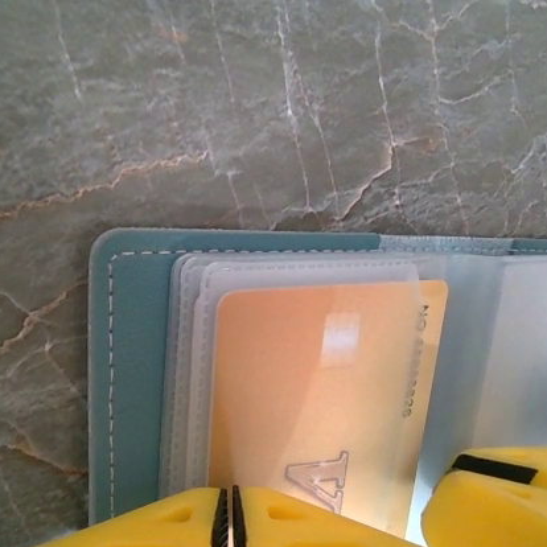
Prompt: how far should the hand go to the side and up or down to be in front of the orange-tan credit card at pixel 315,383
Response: 0.016 meters to the right, then 0.019 meters up.

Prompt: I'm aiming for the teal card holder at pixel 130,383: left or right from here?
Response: Left.

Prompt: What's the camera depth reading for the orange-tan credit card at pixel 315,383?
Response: 0.097 meters.

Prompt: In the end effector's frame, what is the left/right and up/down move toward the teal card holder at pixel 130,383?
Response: 0.017 meters to the left, then 0.023 meters up.

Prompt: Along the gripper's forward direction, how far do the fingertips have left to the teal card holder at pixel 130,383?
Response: 0.006 meters.

